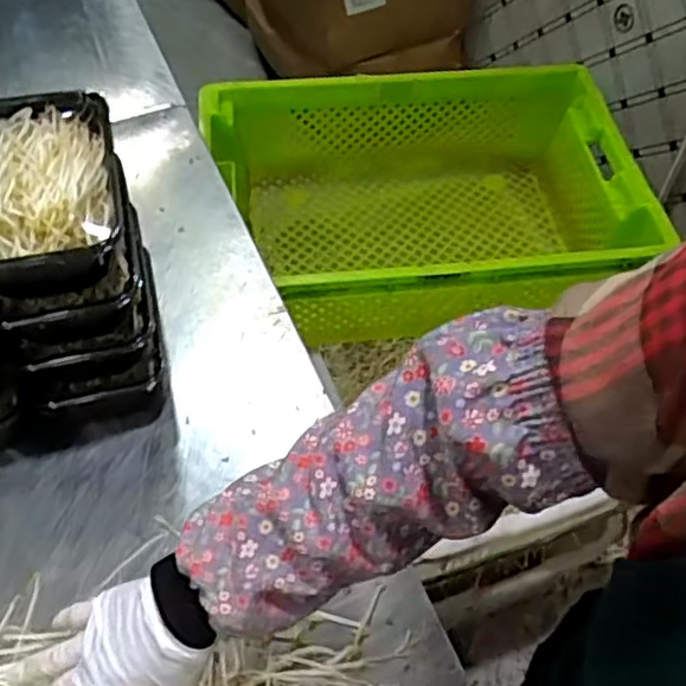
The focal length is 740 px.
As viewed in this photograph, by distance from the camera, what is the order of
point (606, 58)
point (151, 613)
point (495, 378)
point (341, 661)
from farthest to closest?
point (606, 58)
point (341, 661)
point (151, 613)
point (495, 378)

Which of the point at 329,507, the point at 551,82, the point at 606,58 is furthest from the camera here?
the point at 606,58

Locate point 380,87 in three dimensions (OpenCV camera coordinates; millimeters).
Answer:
(59, -399, 1135)

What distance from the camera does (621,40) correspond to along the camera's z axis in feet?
5.269

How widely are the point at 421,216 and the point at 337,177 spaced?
16.8 cm

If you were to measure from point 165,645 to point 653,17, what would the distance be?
1.543m

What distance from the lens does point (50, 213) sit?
52.5cm

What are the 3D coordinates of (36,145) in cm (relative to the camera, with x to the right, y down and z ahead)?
(-23.7, -15.3, 56.3)

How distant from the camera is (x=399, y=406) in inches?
15.62

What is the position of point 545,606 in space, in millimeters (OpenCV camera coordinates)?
(379, 492, 1400)

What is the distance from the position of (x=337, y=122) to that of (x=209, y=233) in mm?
444

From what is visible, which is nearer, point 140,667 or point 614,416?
point 614,416

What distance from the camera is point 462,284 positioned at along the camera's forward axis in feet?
3.087

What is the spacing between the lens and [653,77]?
1580mm

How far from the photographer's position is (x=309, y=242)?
117.1 cm

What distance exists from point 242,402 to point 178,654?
0.958ft

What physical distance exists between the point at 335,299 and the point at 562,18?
1.221 metres

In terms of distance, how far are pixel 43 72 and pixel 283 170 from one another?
1.312ft

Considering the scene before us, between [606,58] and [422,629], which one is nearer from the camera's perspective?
[422,629]

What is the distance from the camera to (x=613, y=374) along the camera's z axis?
12.43 inches

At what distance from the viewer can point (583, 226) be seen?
1.100 metres

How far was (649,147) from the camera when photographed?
1.682 meters

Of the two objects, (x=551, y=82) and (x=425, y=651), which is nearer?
(x=425, y=651)
